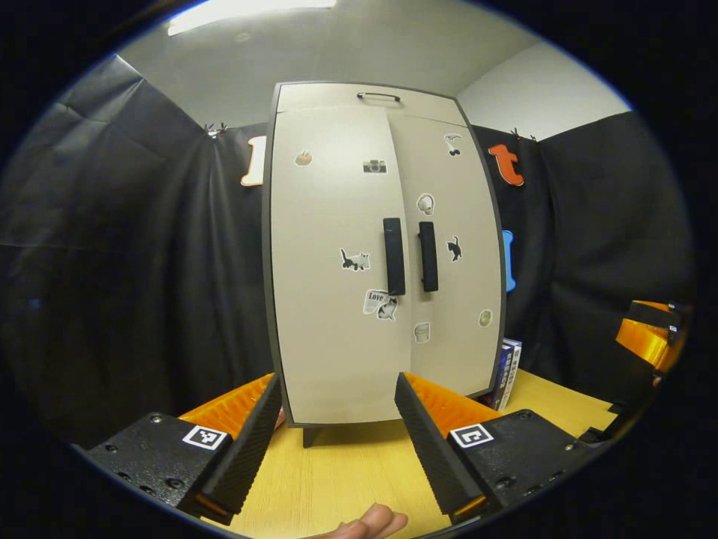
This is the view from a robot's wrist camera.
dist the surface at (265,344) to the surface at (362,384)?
About 59.4 cm
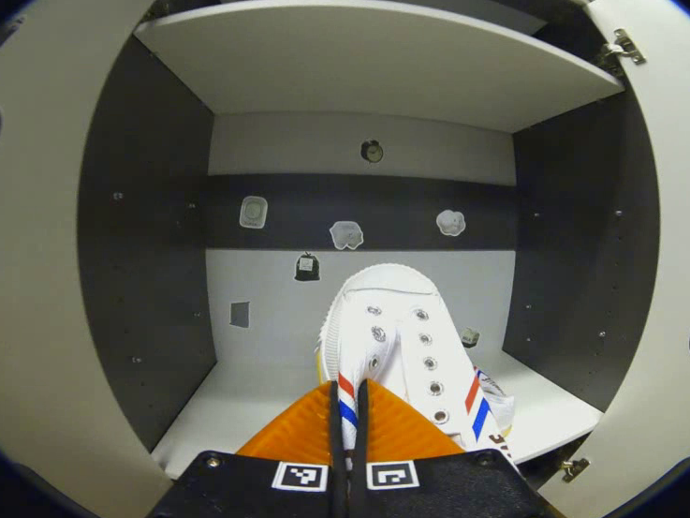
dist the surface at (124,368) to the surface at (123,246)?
About 11.3 cm
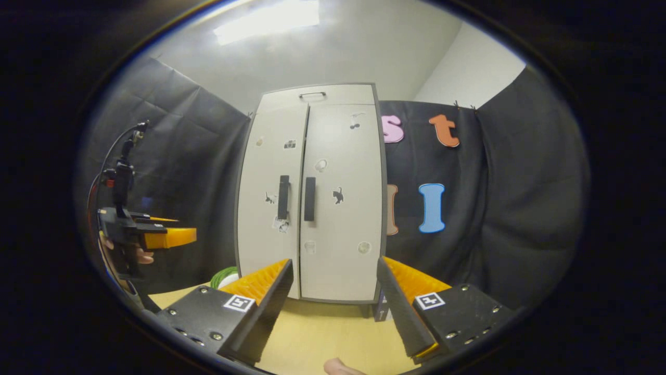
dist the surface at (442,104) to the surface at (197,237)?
About 206.3 cm
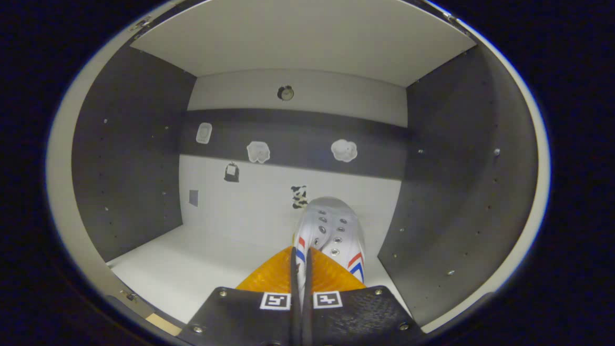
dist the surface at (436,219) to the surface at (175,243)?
About 50.8 cm
